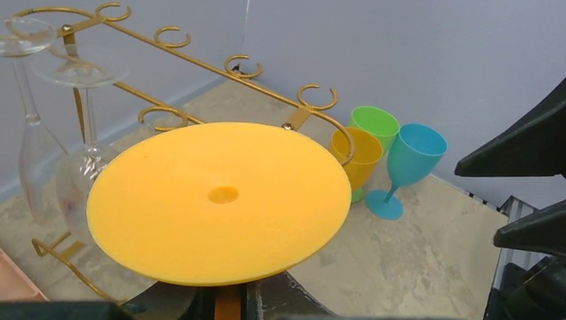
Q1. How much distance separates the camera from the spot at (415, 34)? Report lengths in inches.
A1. Around 30.0 inches.

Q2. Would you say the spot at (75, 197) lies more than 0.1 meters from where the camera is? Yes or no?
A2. Yes

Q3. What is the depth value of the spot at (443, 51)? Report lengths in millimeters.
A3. Depth: 751 millimeters.

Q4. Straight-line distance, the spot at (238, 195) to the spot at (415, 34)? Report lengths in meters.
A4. Just about 0.757 meters.

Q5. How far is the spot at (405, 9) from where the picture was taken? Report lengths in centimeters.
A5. Looks like 75.0 centimeters.

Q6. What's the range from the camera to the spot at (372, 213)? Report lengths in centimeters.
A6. Close to 70.7 centimeters.

